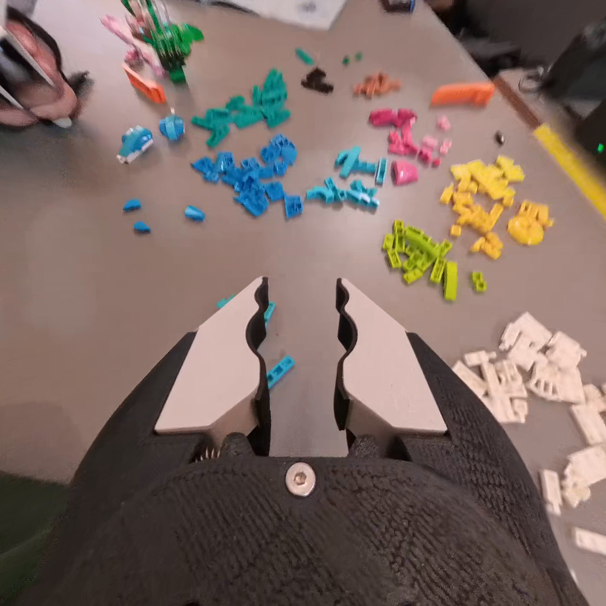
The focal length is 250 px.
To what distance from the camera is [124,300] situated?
203mm

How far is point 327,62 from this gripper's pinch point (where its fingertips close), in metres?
0.355

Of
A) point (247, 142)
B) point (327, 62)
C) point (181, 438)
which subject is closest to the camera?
point (181, 438)

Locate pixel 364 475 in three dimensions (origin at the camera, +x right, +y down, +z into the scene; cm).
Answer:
(1.2, 3.4, 5.1)

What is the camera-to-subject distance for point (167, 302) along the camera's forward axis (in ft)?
0.667

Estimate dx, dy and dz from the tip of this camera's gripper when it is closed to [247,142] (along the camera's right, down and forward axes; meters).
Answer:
(-0.060, -0.160, 0.122)

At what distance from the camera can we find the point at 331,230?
23.4 cm

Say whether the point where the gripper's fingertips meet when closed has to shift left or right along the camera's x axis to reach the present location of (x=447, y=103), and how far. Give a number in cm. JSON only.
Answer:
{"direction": "right", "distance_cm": 17.6}

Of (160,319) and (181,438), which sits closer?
(181,438)

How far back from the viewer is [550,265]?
0.225m

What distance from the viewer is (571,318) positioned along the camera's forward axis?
20.6cm

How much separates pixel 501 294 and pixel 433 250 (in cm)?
6.6

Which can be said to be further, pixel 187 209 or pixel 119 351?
pixel 187 209

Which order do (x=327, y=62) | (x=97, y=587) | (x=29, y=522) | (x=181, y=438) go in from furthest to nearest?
(x=327, y=62) → (x=29, y=522) → (x=181, y=438) → (x=97, y=587)

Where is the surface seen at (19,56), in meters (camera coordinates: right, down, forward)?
(-0.232, -0.202, 0.209)

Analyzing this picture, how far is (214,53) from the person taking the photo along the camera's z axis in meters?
0.336

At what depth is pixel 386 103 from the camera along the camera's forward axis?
1.001ft

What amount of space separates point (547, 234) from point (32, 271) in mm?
455

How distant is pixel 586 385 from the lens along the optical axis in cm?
18.5

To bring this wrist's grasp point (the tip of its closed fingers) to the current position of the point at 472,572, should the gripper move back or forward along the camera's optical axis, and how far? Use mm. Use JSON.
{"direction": "back", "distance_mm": 114}

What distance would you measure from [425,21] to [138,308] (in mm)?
558

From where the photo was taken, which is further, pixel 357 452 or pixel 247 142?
pixel 247 142

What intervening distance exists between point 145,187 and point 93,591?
0.288 m

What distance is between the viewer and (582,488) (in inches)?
6.26

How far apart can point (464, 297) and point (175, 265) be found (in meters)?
0.243

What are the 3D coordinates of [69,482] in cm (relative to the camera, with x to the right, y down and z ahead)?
(-14.4, 11.1, 15.7)

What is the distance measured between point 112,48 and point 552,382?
0.601 metres
